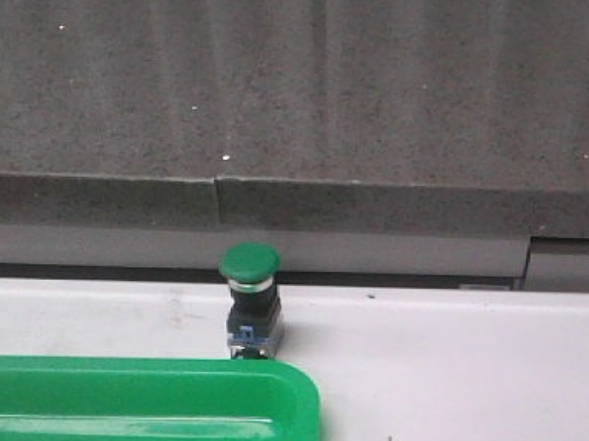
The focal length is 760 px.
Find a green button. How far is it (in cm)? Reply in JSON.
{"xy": [249, 261], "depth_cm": 48.1}
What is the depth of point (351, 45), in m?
0.716
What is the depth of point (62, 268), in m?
0.590
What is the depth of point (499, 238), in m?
0.562
